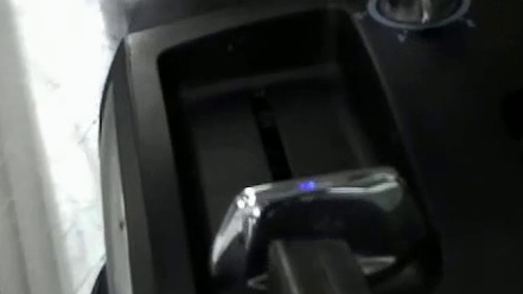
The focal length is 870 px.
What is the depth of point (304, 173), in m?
0.231
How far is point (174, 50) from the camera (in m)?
0.253
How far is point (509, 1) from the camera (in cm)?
23.1
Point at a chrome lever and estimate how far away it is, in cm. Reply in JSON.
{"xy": [313, 202], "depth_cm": 18.3}
